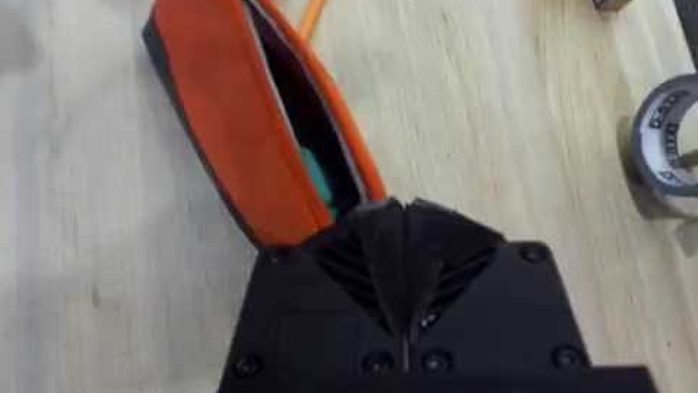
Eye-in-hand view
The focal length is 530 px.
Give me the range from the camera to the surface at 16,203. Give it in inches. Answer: 13.2
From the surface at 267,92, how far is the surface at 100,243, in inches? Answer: 5.8
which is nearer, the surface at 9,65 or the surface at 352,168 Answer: surface at 352,168
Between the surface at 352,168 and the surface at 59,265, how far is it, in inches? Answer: 7.3
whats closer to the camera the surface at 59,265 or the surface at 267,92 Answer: surface at 267,92
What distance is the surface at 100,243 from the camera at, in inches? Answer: 13.4
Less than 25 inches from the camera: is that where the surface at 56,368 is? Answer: Yes.
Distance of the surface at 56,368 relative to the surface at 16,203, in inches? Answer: 3.9
